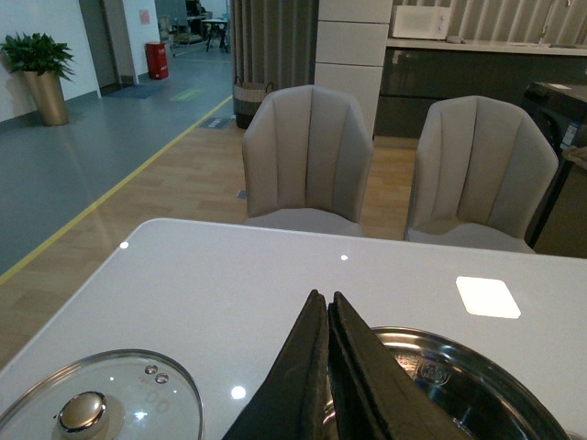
Work out how far the spot at (362, 392) is from the camera's viewpoint. I need it in cm. Just the number.
Answer:
7
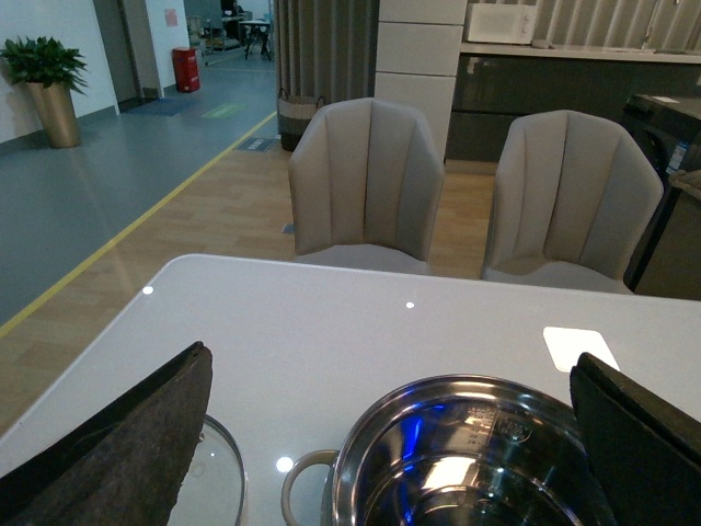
Work out how far the spot at (438, 479) is from the camera's viewpoint. I need it in cm. Just the number.
Answer:
39
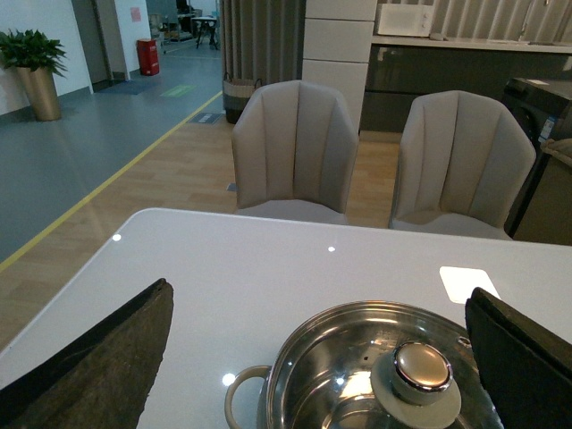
Work out how far the counter located at (224, 259) is from the camera's viewpoint. I need it in cm. Just the number.
Answer:
70
